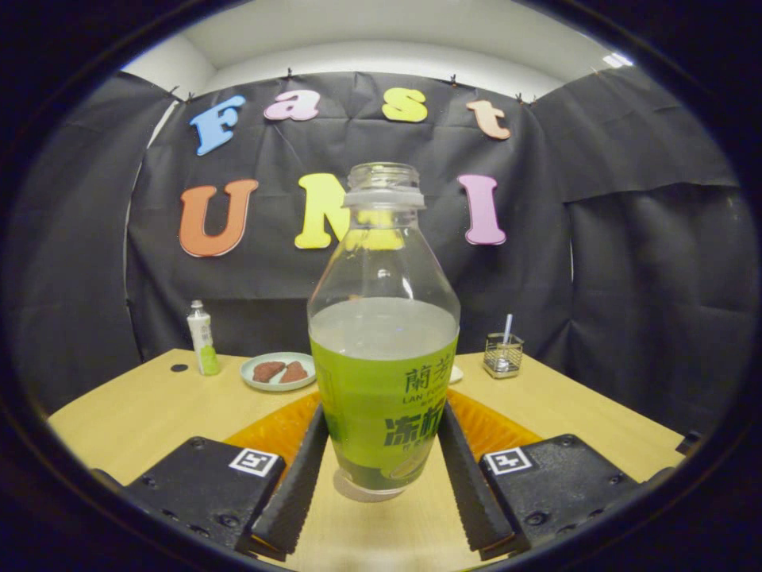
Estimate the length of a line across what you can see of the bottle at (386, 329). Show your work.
Physical size ≈ 6.0 cm
Opposite edges: (311, 341), (458, 318)
Size in pixels = √((458 - 311)² + (341 - 318)²) = 149 px
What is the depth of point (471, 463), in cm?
6.8
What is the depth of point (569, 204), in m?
0.759
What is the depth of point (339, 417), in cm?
10.1
